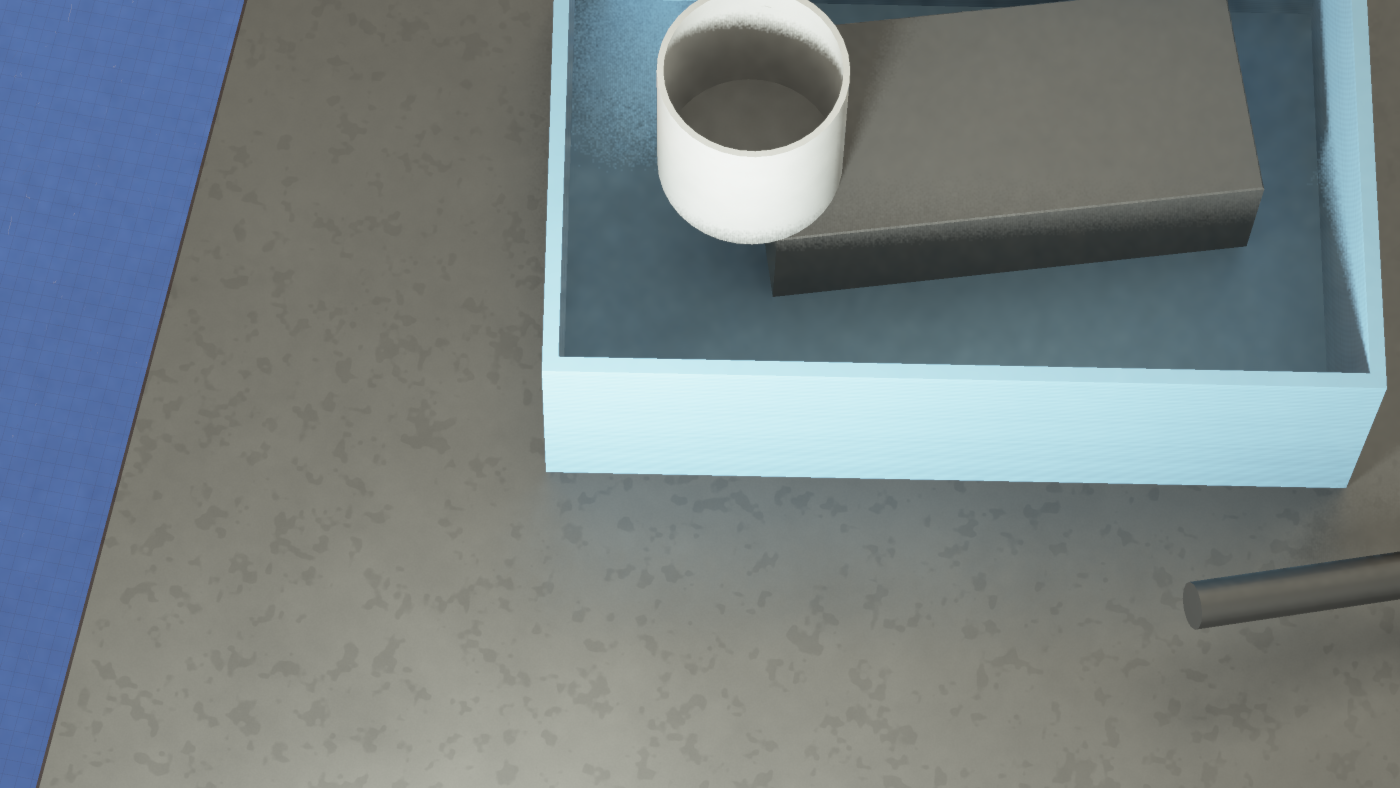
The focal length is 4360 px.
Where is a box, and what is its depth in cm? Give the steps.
Position in the image: (1032, 144)
Opposite edges: (843, 156), (1249, 113)
Apparent size = √((1249 − 843)² + (156 − 113)²) = 408 px
Physical size ≈ 19.5 cm
Depth = focal length × physical size ÷ apparent size = 4360 × 19.5 ÷ 408 = 208.4 cm
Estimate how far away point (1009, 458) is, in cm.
204.2
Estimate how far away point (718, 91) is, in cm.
206.6
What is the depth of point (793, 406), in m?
1.988
